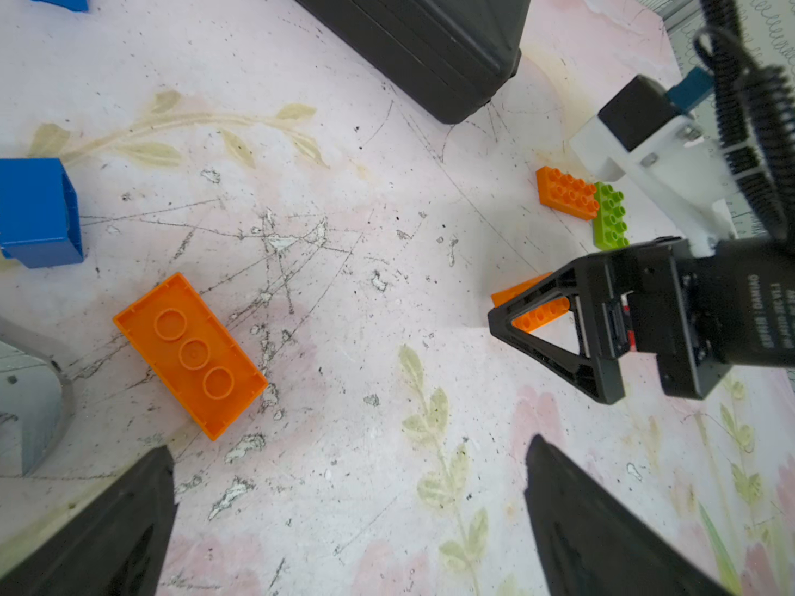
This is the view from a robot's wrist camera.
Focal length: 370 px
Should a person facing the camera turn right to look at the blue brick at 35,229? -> yes
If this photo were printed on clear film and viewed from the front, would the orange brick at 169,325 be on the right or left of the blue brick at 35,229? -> right
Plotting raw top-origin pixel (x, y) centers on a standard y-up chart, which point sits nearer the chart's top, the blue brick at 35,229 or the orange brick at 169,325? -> the orange brick
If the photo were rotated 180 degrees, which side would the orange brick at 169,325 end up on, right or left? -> right
